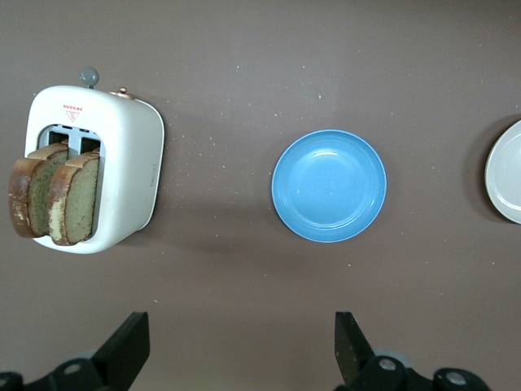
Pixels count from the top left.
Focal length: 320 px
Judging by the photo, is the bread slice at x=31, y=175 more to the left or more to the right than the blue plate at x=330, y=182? left
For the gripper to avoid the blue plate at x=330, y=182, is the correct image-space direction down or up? down
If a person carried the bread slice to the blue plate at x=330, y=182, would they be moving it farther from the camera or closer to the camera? farther
